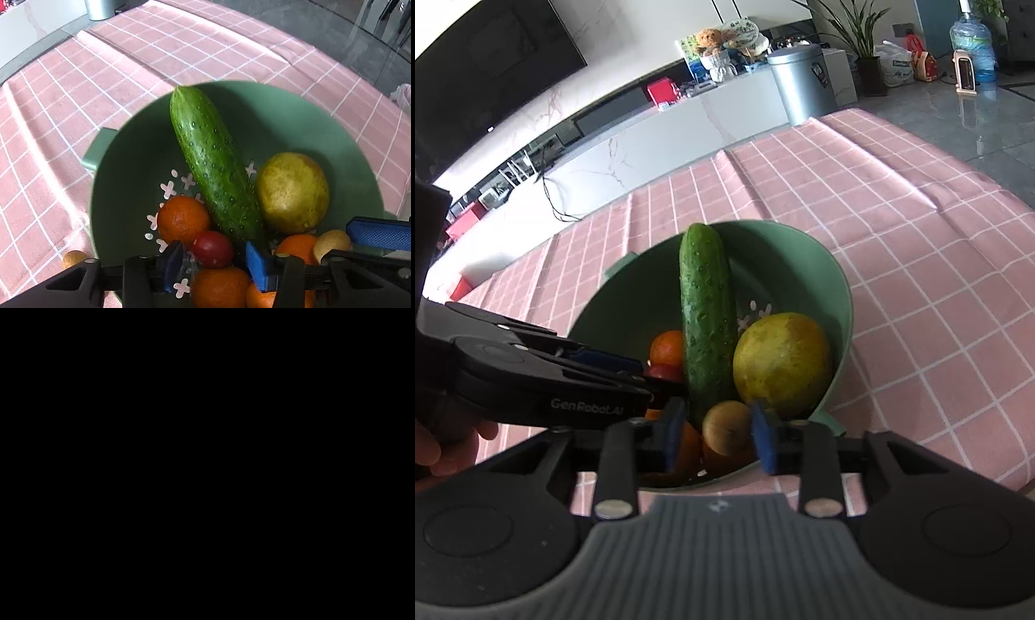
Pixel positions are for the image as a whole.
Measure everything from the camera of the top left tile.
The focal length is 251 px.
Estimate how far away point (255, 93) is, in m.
0.194
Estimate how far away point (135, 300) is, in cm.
7.0
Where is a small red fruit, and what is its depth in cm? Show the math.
Position in the image: (212, 248)
Edge pixels: (198, 235), (228, 265)
Size in pixels = √((228 - 198)² + (265 - 235)²) = 42 px
True size ≈ 2.9 cm
Depth = focal length · true size / size in pixels = 251 · 2.9 / 42 = 17.3 cm
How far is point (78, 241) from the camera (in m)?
0.200
